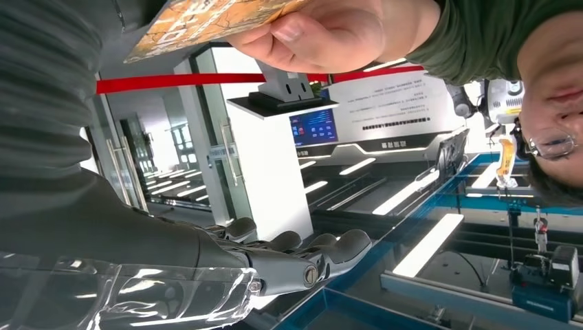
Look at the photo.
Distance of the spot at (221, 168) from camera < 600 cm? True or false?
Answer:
true
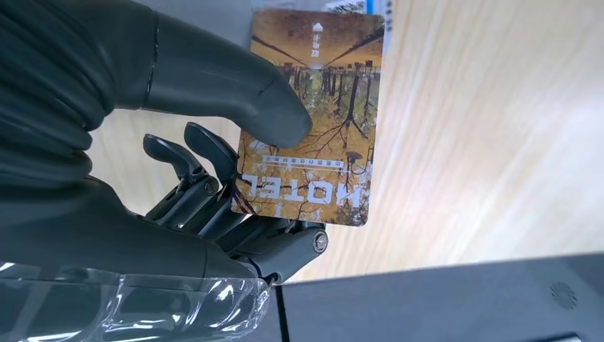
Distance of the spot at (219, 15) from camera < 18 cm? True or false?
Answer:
true
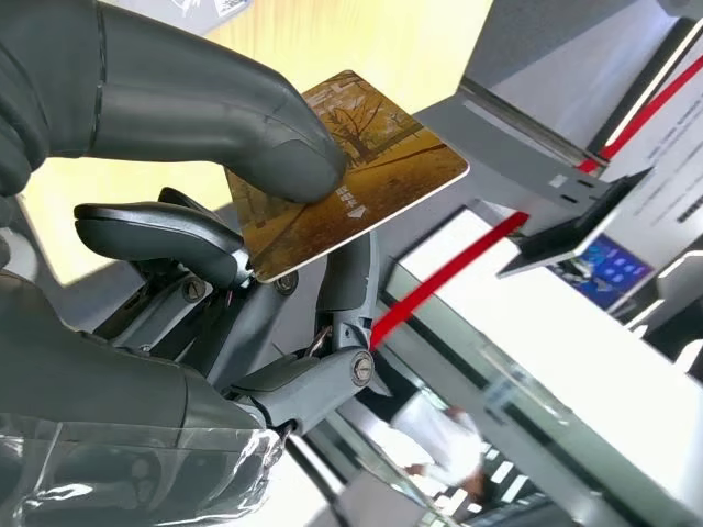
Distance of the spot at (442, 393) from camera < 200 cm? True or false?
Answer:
false
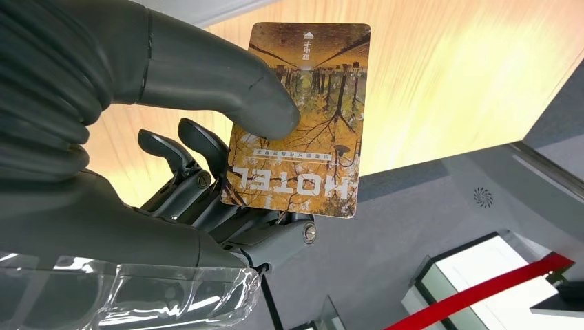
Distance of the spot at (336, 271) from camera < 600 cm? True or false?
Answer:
true
